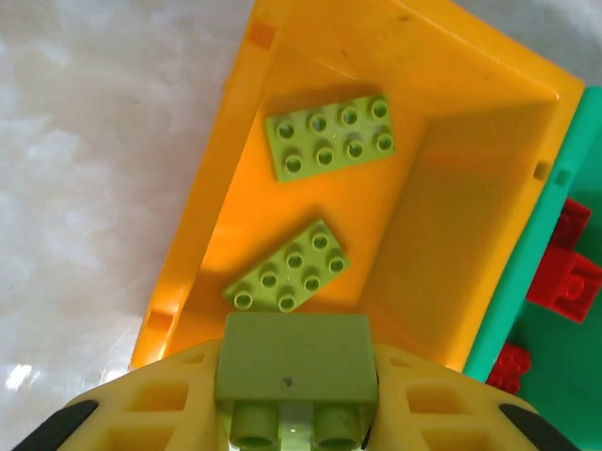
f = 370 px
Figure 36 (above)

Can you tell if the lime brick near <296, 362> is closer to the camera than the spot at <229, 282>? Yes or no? yes
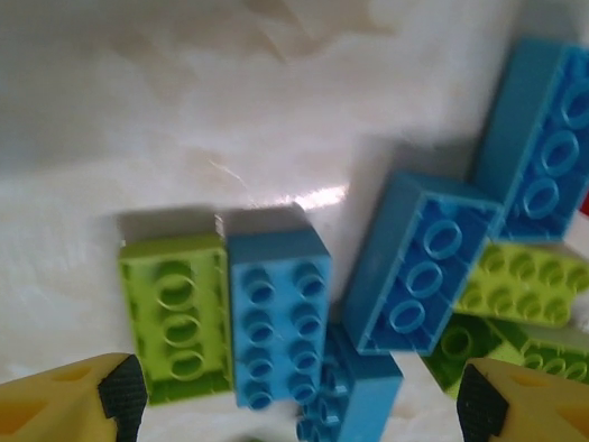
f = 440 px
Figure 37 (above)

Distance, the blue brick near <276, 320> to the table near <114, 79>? 87 mm
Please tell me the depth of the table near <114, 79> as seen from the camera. 117 mm
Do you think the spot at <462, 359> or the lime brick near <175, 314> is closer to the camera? the lime brick near <175, 314>
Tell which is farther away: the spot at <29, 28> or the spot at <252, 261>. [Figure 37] the spot at <252, 261>
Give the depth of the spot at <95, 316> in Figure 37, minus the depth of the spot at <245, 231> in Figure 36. -39 mm
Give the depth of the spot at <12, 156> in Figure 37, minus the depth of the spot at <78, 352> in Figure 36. -66 mm
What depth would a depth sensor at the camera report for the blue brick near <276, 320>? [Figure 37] 146 mm
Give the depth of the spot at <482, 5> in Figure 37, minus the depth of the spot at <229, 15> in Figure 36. -37 mm
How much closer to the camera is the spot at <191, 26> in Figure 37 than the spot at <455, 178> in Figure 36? 54 mm
